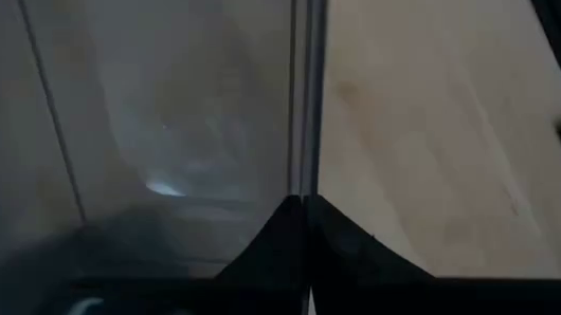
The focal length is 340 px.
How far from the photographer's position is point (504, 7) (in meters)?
0.247

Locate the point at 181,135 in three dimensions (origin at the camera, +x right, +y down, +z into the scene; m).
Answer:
(-0.078, -0.017, 0.269)

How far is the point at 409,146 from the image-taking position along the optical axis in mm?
266

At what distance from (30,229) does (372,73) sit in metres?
0.311

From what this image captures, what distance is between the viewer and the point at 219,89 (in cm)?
26.2

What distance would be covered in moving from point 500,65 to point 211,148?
0.743 ft

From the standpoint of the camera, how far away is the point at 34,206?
0.930 ft

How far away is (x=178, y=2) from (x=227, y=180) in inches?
5.47

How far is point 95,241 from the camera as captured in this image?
0.286m

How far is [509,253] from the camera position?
0.270 m

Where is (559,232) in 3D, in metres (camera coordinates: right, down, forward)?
(0.215, 0.058, 0.265)

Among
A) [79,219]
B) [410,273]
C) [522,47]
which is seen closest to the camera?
[410,273]

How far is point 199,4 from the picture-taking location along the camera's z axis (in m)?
0.251

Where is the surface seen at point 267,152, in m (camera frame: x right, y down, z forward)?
(-0.011, -0.004, 0.270)

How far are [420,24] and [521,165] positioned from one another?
132 millimetres

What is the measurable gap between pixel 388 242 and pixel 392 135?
86 mm

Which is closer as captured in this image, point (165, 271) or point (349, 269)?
point (349, 269)

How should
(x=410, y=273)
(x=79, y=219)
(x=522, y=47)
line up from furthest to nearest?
(x=79, y=219) > (x=522, y=47) > (x=410, y=273)

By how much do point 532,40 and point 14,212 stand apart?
0.432 m

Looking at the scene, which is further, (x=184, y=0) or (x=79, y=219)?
(x=79, y=219)

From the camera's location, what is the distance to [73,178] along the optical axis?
0.278 m

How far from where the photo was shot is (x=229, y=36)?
255mm
